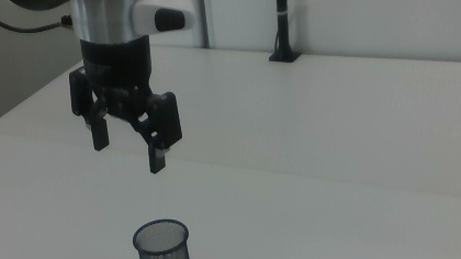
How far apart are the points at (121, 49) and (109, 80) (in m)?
0.038
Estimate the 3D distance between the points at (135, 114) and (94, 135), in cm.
9.2
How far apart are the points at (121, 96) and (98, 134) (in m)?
0.090
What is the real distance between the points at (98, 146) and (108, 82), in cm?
13.2
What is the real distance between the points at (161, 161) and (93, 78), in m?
0.126
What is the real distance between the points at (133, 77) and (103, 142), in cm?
14.2
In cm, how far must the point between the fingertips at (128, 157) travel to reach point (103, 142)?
4.4
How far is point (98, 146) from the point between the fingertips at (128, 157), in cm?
4.4
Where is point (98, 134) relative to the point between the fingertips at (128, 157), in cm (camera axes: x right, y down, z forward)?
-3.9, -2.9, 0.5
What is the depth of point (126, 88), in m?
0.741
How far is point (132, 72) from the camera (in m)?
0.718
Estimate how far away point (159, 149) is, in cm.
76.8
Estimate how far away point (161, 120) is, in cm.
73.1
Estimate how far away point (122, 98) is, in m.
0.751
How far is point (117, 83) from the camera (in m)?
0.720
